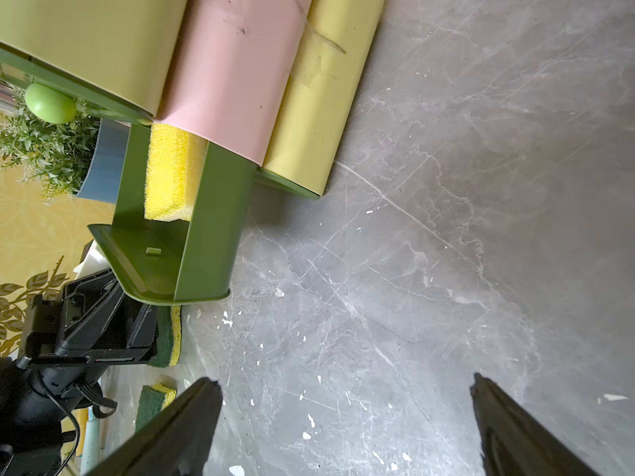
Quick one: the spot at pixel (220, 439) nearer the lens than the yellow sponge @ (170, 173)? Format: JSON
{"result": false}
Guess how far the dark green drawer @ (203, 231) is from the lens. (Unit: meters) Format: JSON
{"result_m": 0.200}
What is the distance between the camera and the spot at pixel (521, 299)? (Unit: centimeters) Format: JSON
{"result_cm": 15.8}
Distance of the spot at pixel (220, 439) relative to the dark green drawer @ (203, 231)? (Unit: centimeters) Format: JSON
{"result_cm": 25.4}
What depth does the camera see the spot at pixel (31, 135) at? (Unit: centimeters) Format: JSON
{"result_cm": 38.4}
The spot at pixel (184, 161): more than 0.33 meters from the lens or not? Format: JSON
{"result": false}
